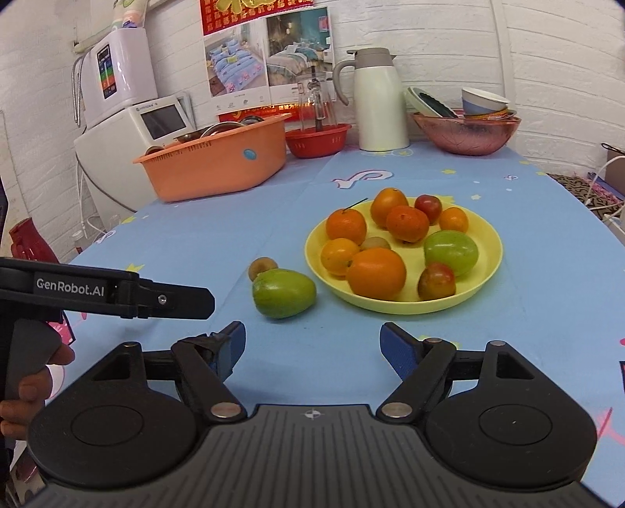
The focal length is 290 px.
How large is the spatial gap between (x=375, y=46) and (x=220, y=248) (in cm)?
65.6

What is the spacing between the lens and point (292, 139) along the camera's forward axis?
2.138 feet

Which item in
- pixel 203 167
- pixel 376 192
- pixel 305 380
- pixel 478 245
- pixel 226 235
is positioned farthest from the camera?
pixel 203 167

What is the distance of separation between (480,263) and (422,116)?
1.390 ft

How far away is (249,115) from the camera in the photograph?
0.788 m

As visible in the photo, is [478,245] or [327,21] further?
[327,21]

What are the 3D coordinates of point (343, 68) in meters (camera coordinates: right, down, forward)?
(0.076, -0.462, 0.616)

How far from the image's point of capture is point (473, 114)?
1.640ft

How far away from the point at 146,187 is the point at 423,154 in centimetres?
76.6

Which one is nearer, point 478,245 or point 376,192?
point 478,245

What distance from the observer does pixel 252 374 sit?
0.579 ft

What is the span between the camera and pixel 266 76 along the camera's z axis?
710 mm

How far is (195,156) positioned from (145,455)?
51.9 centimetres

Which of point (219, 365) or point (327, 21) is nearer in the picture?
point (219, 365)

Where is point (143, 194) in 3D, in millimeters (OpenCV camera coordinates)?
(-530, -186, 784)

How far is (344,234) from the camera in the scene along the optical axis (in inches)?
10.77

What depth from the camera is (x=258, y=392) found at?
0.536 feet

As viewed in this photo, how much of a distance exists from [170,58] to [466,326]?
42.88 inches

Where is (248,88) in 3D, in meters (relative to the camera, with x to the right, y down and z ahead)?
(-0.190, -0.486, 0.742)

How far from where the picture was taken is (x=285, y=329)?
20.9 centimetres

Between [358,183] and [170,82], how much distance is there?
2.659 ft

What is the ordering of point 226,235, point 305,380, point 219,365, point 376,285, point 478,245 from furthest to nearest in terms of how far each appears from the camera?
point 226,235 → point 478,245 → point 376,285 → point 305,380 → point 219,365

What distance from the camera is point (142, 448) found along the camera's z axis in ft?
0.128
